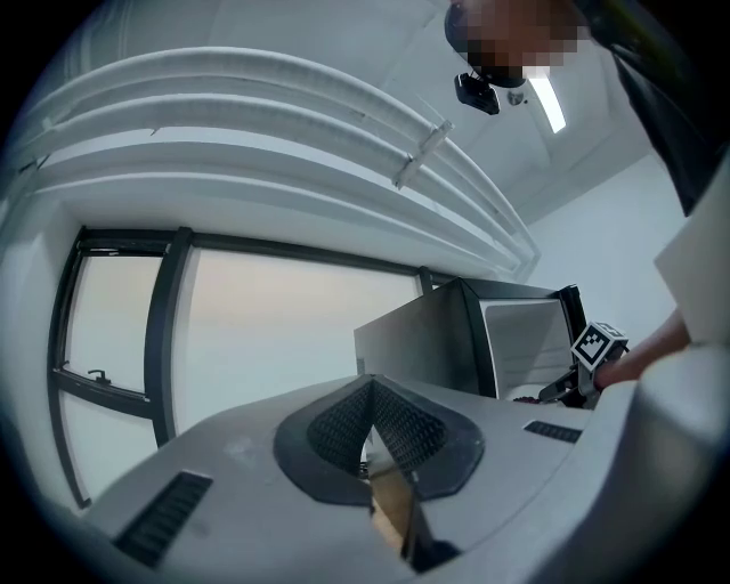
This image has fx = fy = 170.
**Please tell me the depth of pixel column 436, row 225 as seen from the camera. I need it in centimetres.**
125.6 cm

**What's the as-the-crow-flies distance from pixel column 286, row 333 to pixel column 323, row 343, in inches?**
7.9 in

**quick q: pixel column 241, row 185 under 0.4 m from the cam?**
nope

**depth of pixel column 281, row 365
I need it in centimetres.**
75.2 cm

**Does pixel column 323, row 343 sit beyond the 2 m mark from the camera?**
nope

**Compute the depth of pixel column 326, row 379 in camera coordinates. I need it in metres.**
0.831 m

